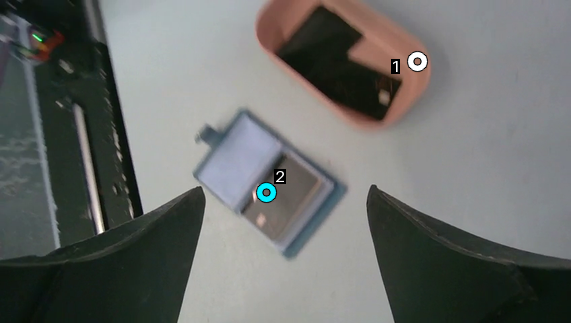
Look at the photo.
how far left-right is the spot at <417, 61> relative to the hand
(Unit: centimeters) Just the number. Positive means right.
13.5
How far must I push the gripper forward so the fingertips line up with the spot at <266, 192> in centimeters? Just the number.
9.8
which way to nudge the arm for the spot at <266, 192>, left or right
left
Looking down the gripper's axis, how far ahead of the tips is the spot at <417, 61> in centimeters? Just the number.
18.5
